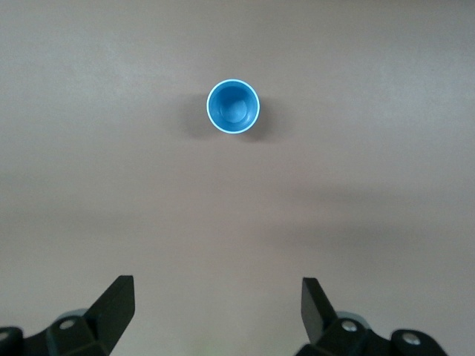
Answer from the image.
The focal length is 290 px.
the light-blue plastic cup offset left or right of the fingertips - right by 0.4 cm
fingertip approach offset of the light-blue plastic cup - 37.6 cm
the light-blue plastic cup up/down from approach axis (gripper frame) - up by 14.8 cm
